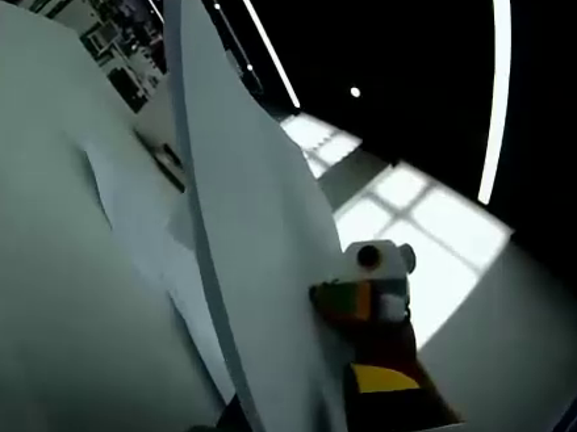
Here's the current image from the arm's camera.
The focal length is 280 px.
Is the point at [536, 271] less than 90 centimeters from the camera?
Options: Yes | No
No
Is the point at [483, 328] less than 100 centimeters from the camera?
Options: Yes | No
No
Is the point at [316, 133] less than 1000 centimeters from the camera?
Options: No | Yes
Yes
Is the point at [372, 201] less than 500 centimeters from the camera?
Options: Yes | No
Yes
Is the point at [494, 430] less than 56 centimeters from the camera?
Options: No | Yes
No
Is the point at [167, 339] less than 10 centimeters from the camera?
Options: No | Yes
No
